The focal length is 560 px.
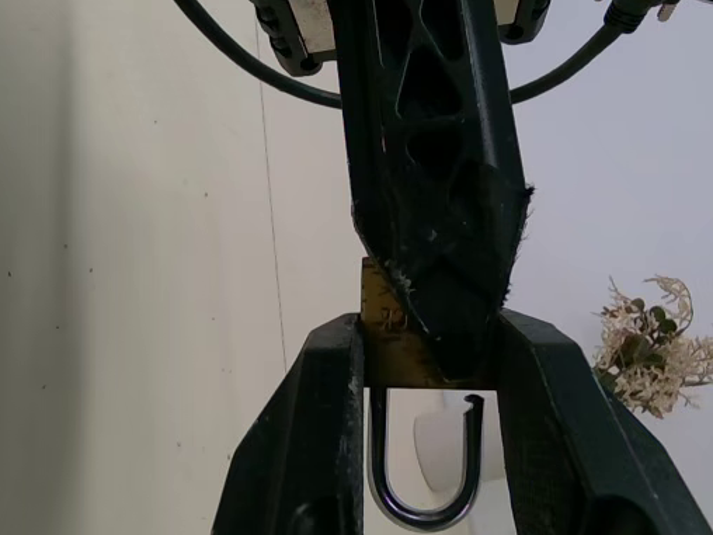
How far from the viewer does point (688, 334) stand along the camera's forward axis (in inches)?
22.70

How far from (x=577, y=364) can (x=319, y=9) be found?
8.8cm

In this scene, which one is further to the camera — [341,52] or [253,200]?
[253,200]

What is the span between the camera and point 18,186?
193mm

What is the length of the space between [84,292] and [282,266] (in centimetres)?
16.4

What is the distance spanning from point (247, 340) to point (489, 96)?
233mm

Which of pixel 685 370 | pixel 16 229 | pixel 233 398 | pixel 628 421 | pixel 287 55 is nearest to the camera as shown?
pixel 628 421

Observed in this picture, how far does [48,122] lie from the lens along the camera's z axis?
0.21m

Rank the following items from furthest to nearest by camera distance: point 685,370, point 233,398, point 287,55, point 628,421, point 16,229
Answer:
point 685,370 → point 233,398 → point 16,229 → point 287,55 → point 628,421

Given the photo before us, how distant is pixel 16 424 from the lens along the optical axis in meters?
0.16

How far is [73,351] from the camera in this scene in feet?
0.63

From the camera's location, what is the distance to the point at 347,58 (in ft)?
0.30

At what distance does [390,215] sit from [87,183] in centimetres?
17.9

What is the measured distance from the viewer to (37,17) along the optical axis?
8.93 inches

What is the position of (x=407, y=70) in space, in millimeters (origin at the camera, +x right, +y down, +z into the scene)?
(8, -31, 86)

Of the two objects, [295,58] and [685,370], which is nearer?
[295,58]

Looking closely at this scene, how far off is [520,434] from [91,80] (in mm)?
242

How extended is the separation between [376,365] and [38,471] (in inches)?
5.08

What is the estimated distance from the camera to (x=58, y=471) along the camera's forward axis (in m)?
0.17

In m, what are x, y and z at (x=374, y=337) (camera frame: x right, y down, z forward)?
(0.003, 0.012, 0.093)

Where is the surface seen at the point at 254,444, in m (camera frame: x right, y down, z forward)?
(-0.013, 0.022, 0.069)

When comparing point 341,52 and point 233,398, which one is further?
point 233,398

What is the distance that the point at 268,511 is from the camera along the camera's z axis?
0.197 ft
